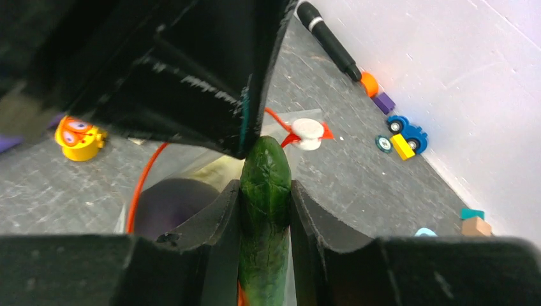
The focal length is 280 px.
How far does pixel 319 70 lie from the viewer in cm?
58.0

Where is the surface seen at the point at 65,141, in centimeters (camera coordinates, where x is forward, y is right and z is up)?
(31.1, -23.2, 1.5)

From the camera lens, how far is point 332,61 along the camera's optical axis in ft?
2.003

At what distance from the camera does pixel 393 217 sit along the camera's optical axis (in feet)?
1.494

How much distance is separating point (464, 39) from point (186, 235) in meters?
0.562

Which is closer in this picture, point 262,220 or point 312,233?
point 312,233

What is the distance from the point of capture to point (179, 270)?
4.8 centimetres

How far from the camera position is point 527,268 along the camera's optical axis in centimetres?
3.2

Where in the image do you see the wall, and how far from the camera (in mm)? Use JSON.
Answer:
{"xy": [446, 64], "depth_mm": 493}

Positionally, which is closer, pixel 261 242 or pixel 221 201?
pixel 221 201

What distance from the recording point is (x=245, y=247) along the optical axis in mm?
137

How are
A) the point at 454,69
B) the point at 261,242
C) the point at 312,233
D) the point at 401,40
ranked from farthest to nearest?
the point at 401,40 > the point at 454,69 > the point at 261,242 > the point at 312,233

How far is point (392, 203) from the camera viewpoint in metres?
0.469

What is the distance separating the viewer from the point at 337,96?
0.558 meters

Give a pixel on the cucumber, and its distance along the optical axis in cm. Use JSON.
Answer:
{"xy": [265, 185], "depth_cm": 12.3}

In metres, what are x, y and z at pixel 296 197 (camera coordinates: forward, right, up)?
(0.114, 0.011, -0.018)

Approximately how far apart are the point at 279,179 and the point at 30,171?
33.4 cm

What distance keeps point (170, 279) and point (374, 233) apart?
0.436 metres

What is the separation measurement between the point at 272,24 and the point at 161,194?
12.7 cm
